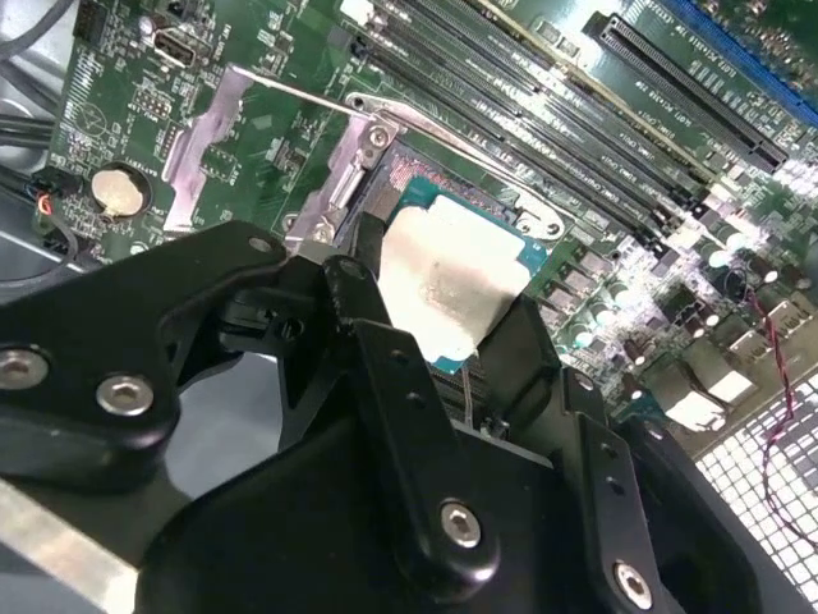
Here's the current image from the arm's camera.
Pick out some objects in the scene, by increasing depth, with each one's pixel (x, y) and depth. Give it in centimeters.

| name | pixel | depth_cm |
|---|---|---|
| blue expansion slot | [695, 19] | 17.0 |
| black PCIe slot | [456, 18] | 17.1 |
| black PCIe slot | [727, 127] | 18.4 |
| black PCIe slot | [486, 128] | 19.2 |
| black PCIe slot | [582, 149] | 19.5 |
| green computer motherboard | [662, 155] | 19.6 |
| black cable | [51, 102] | 20.1 |
| black cable | [73, 248] | 21.2 |

